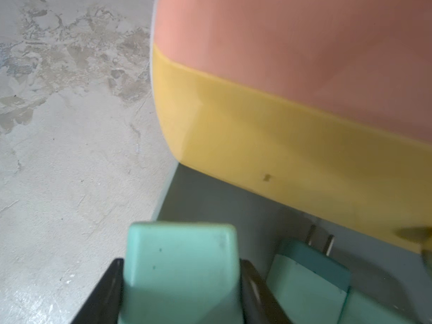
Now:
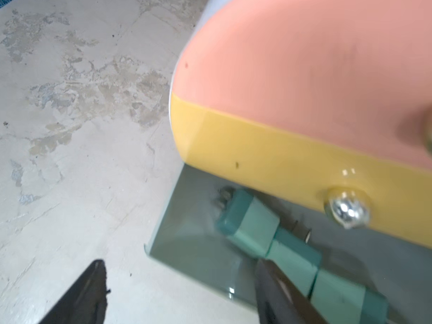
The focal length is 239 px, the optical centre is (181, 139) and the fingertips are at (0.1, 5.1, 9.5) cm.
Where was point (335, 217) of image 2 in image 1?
out of view
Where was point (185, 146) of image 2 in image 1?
[177, 139]
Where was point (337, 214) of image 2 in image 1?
out of view
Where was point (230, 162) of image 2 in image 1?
[256, 173]
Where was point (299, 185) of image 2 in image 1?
[377, 216]
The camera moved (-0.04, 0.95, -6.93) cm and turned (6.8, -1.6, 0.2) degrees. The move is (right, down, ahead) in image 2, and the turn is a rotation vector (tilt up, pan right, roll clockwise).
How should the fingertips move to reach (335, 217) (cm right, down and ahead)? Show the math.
Match in image 1: out of view, so can't triangulate
Depth by eye ≈ 13.8 cm
Right of the camera ≈ 8.9 cm
Down from the camera ≈ 4.2 cm
From the fingertips = (right, down, depth) - fingertips = (8.9, 4.2, 13.8) - (0.1, 5.1, 9.5) = (8.8, -0.9, 4.3) cm
Between the fingers? no
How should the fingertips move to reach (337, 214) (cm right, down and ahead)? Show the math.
Match in image 1: out of view, so can't triangulate
Depth by eye ≈ 13.6 cm
Right of the camera ≈ 8.9 cm
Down from the camera ≈ 4.0 cm
From the fingertips = (right, down, depth) - fingertips = (8.9, 4.0, 13.6) - (0.1, 5.1, 9.5) = (8.8, -1.1, 4.1) cm
Between the fingers? no
